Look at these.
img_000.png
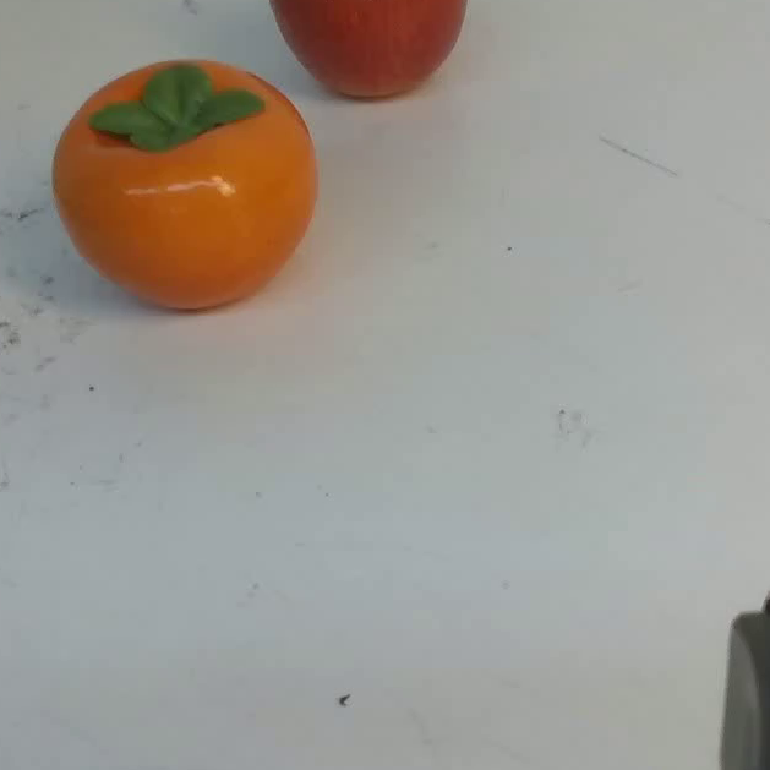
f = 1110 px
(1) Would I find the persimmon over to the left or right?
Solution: left
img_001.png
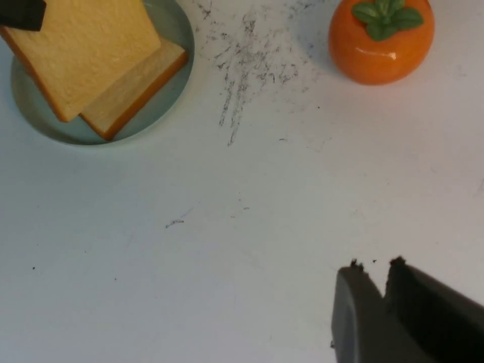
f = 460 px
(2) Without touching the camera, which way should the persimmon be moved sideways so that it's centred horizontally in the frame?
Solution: left
